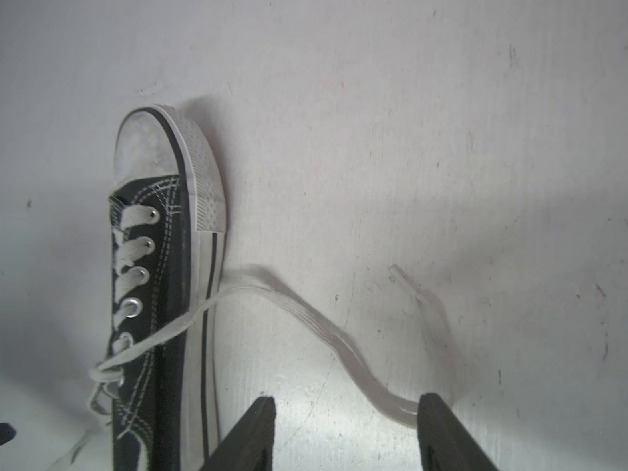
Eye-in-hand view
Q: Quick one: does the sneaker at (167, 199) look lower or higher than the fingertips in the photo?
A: higher
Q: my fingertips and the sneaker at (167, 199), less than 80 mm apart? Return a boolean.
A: false
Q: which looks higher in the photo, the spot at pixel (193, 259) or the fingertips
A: the spot at pixel (193, 259)
